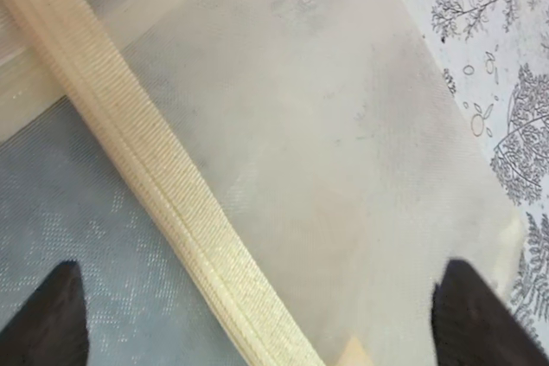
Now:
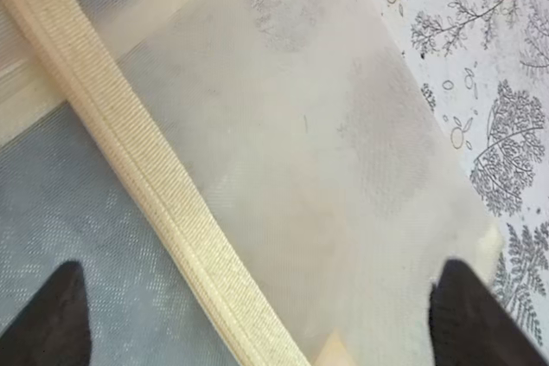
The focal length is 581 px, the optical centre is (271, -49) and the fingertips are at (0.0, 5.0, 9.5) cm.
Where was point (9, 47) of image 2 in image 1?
[1, 37]
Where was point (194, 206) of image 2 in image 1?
[207, 209]
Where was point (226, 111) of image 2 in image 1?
[241, 101]
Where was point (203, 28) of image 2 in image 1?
[215, 13]
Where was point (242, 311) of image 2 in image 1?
[259, 319]
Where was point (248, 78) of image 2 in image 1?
[263, 65]
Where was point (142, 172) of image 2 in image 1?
[150, 175]
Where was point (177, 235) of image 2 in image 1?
[189, 241]
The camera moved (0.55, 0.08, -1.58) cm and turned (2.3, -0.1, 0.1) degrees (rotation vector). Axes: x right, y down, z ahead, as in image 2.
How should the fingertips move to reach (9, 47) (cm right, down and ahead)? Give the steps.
Same point in image 1: (1, 37)
Lens distortion: small, but non-square pixels can throw off triangulation
Depth ≈ 15.3 cm
Right of the camera ≈ -6.9 cm
Down from the camera ≈ 2.3 cm
Offset = (right, down, depth) - fingertips = (-6.9, 2.3, 15.3) - (0.0, 5.0, 9.5) = (-6.9, -2.7, 5.8) cm
Between the fingers? no
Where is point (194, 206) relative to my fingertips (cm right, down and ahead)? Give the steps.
Same point in image 1: (207, 209)
Lens distortion: small
Without the rotation = (207, 209) rotated by (-2.3, 0.1, -0.1) degrees = (207, 238)
Disparity in y = 238 - 206 = 32 px
Pixels from centre = 238 - (-49) = 287 px
Depth = (focal length * move down - pixels from centre * move ahead) / disparity = (581 * 0.08 - 287 * (-1.58)) / 32 = (46.48 - (-453.46)) / 32 = 499.94 / 32 = 15.6 cm
Right of the camera ≈ -2.1 cm
Down from the camera ≈ 6.4 cm
Offset = (right, down, depth) - fingertips = (-2.1, 6.4, 15.6) - (0.0, 5.0, 9.5) = (-2.1, 1.4, 6.1) cm
Between the fingers? no
